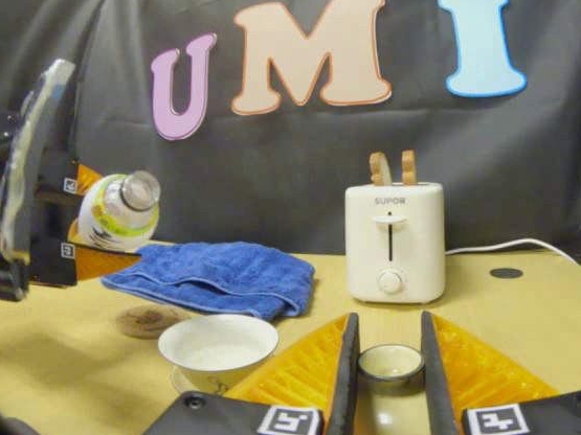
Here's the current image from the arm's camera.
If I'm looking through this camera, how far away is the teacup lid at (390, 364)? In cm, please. 12.7 cm
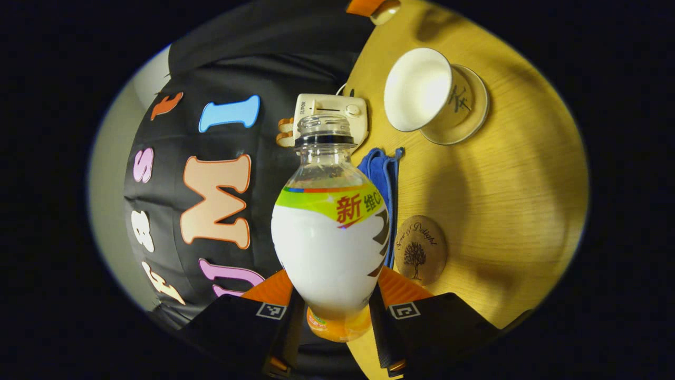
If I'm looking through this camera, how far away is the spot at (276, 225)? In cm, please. 7.6 cm
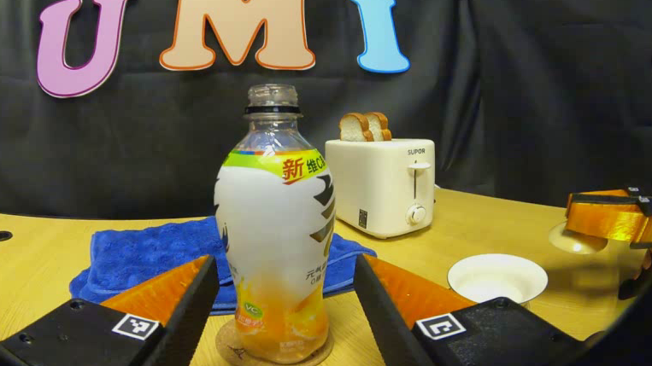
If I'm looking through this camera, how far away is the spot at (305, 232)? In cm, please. 12.1 cm
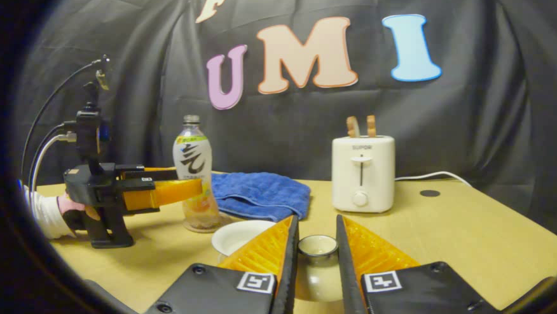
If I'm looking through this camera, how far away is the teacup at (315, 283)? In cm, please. 9.8 cm
